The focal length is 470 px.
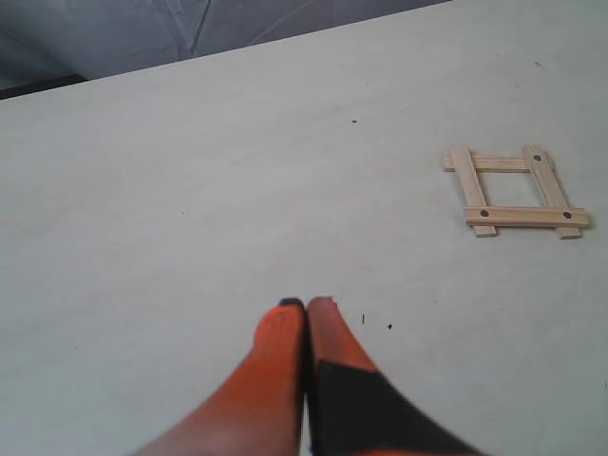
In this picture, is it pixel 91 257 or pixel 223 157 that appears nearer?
pixel 91 257

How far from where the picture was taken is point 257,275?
0.420 meters

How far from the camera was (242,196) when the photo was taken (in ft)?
1.576

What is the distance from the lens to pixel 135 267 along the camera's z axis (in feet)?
1.417

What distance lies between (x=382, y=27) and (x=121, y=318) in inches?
20.40

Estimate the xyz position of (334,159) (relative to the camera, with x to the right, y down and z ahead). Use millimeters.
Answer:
(36, -52, 509)

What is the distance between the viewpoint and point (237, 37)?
0.774 m

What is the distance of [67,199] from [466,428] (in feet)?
1.388

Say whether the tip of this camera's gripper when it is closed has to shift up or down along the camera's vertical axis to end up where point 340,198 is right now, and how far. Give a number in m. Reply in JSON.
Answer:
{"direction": "up", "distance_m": 0.041}

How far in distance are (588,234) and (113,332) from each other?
43.1 centimetres

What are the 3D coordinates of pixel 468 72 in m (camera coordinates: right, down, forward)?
(0.211, -0.170, 0.596)

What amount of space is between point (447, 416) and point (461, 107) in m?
0.353

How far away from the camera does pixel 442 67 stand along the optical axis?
0.606 m

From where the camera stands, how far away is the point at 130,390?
0.362 m

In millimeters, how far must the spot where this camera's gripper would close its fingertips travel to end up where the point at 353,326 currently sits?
279

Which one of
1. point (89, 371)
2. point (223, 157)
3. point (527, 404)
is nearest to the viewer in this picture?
point (527, 404)

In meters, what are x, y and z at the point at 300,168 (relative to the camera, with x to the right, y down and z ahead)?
(-0.002, -0.041, 0.502)

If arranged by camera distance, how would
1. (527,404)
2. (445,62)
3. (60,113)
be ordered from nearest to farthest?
(527,404)
(60,113)
(445,62)

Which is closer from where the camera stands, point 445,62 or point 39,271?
point 39,271

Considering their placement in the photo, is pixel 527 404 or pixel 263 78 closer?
pixel 527 404

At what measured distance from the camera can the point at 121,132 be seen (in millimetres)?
550

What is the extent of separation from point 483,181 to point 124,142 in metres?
0.395

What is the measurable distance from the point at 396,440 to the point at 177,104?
0.565 m

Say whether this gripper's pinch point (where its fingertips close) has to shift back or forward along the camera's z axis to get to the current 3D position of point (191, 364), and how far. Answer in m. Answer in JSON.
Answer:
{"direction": "forward", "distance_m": 0.253}

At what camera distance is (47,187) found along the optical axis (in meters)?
0.499

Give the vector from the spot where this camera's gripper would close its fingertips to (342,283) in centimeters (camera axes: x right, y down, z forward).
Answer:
(3.4, 3.6, 29.3)

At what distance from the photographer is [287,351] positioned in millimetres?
89
